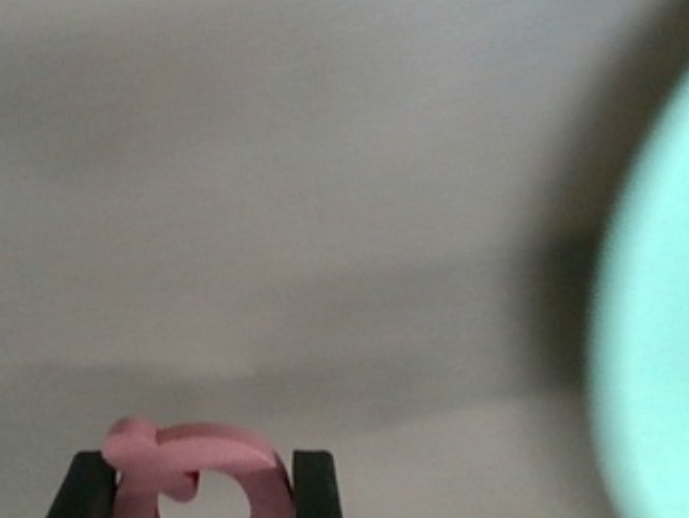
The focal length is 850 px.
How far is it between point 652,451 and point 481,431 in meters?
0.038

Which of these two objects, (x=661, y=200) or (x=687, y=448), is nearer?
(x=661, y=200)

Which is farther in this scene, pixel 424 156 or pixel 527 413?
pixel 527 413

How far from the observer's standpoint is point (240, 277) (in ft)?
0.643

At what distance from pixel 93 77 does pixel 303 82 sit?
0.151 feet

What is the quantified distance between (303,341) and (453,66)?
0.072m

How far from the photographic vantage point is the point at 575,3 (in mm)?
186

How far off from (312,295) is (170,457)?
0.205 feet

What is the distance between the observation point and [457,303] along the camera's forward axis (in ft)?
0.671

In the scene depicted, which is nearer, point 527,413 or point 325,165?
point 325,165

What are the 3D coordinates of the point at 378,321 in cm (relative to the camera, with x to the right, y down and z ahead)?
(0.8, 1.4, 20.3)

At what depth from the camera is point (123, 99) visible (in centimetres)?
18.0

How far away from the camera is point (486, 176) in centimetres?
19.6

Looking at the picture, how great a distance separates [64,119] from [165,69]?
0.082 ft

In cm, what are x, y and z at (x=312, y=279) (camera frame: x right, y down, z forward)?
(-0.8, 0.5, 19.8)

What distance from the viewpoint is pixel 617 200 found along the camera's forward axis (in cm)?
20.1

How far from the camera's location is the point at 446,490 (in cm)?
22.0

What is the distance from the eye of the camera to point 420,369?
0.209 m

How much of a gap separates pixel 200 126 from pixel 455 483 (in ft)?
0.357

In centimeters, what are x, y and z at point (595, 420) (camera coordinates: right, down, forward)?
(6.1, 3.9, 21.8)

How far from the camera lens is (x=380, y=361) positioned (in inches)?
8.13
